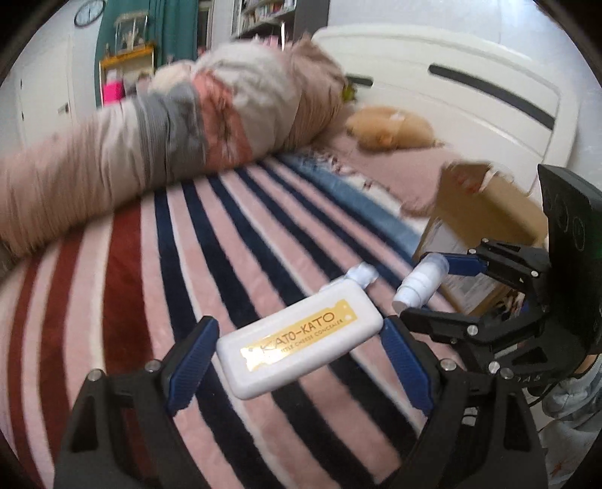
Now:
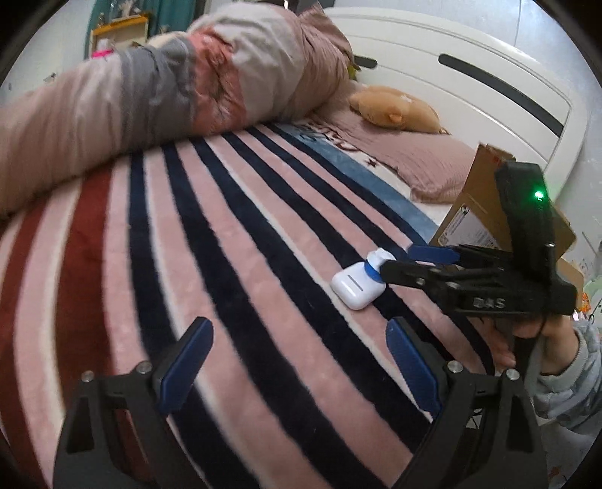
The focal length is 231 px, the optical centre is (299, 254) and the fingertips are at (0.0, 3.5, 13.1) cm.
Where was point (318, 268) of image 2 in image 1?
[310, 283]
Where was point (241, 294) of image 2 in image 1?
[249, 305]
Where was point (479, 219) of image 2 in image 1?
[452, 228]
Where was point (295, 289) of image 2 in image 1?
[291, 300]
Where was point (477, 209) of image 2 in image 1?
[450, 220]
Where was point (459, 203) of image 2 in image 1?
[434, 217]
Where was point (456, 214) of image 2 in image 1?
[432, 227]
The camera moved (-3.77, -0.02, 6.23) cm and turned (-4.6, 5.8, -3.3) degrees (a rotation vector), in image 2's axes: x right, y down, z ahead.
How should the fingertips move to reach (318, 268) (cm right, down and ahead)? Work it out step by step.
Match in image 1: (310, 283)
Lens distortion: small
Corrected for the turn = (310, 283) rotated by (4.6, -5.8, 3.3) degrees = (285, 264)
Parallax in x = 285 − 318 = -33 px
Pixels from centre = 285 − 299 = -14 px
Depth = (focal length × move right − pixels from centre × move ahead) ÷ parallax = (231 × (-3.77) − (-14) × 6.23) ÷ (-33) = (-870.87 − (-87.22)) ÷ (-33) = -783.65 ÷ (-33) = 23.7 cm
Right of the camera = (x − centre x) × depth ÷ focal length = (318 − 299) × 23.7 ÷ 231 = 1.9 cm
Down from the camera = (y − centre y) × depth ÷ focal length = (268 − 254) × 23.7 ÷ 231 = 1.4 cm
From the fingertips = (right, down, depth) − fingertips = (1.9, 1.4, 23.7) − (0.0, 3.5, 13.1) = (1.9, -2.1, 10.6) cm
Between the fingers? no
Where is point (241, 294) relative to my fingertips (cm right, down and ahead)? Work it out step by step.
Match in image 1: (249, 305)
Lens distortion: small
Corrected for the turn = (249, 305) rotated by (4.6, -5.8, 3.3) degrees = (222, 283)
Parallax in x = 222 − 241 = -19 px
Pixels from centre = 222 − 299 = -77 px
Depth = (focal length × move right − pixels from centre × move ahead) ÷ parallax = (231 × (-3.77) − (-77) × 6.23) ÷ (-19) = (-870.87 − (-479.71)) ÷ (-19) = -391.16 ÷ (-19) = 20.6 cm
Right of the camera ≈ -5.4 cm
Down from the camera ≈ 3.7 cm
From the fingertips = (right, down, depth) − fingertips = (-5.4, 3.7, 20.6) − (0.0, 3.5, 13.1) = (-5.4, 0.2, 7.5) cm
Between the fingers? no
